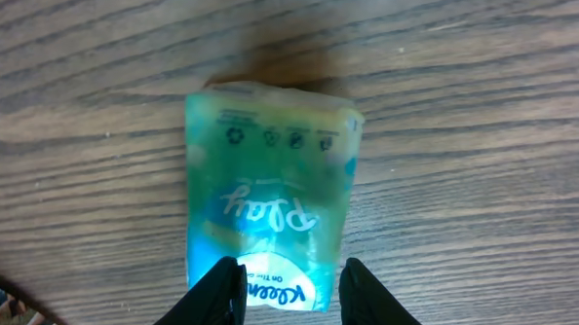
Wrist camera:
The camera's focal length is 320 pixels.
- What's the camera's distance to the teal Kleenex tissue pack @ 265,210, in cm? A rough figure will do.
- 10 cm
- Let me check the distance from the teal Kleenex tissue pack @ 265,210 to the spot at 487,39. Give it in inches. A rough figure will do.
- 4 in
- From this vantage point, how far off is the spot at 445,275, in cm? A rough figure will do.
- 14 cm
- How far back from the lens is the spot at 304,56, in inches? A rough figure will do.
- 4 in
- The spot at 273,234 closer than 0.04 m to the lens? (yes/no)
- No
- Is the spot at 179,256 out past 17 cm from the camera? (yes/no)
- No
